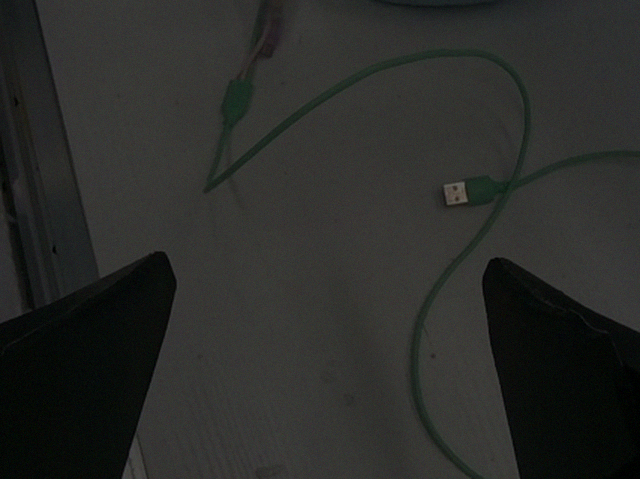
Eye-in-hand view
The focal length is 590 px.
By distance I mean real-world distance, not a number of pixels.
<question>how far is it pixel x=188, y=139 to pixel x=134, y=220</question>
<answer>Close to 5.7 cm.</answer>
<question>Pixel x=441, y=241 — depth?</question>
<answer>Estimated at 32.0 cm.</answer>
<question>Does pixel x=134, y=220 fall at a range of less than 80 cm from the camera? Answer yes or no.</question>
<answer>yes</answer>
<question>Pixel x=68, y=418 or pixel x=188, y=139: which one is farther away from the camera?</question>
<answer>It would be pixel x=188, y=139.</answer>
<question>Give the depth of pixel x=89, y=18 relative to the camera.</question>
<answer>About 38.6 cm from the camera.</answer>
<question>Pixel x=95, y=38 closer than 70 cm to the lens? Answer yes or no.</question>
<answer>yes</answer>
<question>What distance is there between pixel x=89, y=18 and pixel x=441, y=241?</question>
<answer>About 27.2 cm apart.</answer>
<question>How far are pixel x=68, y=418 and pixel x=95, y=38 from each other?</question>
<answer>Around 34.0 cm, point to point.</answer>
